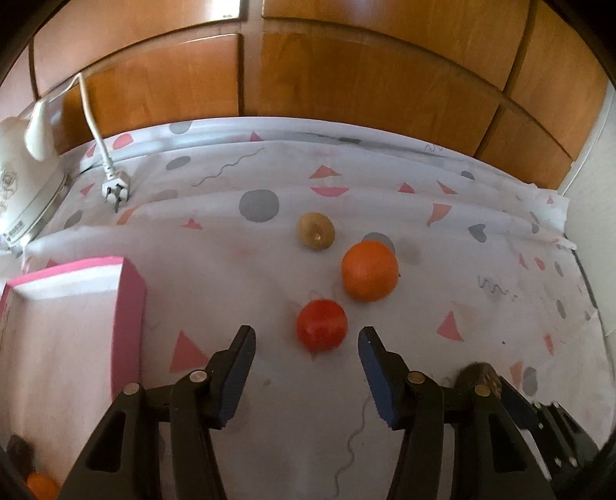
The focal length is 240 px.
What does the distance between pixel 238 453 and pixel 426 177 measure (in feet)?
1.055

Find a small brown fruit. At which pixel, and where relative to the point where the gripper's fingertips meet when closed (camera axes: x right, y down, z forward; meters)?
(316, 231), offset (0.008, -0.060, 0.031)

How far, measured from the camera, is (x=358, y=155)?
0.247 meters

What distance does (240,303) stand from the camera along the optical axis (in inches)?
5.53

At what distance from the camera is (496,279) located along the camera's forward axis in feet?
0.600

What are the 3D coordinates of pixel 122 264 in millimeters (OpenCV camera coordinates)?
(-105, -2, 106)

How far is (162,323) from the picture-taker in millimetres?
124

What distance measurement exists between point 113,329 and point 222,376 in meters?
0.066

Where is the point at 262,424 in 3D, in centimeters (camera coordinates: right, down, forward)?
(-2.2, 8.2, 10.3)

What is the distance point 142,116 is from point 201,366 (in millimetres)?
329

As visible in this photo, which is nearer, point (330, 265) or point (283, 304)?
point (283, 304)

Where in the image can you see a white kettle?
(23, 181)

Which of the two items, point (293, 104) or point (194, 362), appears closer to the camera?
point (194, 362)

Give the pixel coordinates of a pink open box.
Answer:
[69,308]

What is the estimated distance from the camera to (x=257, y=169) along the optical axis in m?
0.215

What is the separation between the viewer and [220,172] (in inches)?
8.26

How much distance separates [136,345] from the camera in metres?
0.104

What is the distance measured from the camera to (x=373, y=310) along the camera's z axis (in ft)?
0.499

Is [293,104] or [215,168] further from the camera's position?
[293,104]

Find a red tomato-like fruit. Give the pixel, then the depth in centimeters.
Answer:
(322,325), 12.1 centimeters

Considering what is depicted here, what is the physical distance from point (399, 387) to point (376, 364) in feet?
0.055
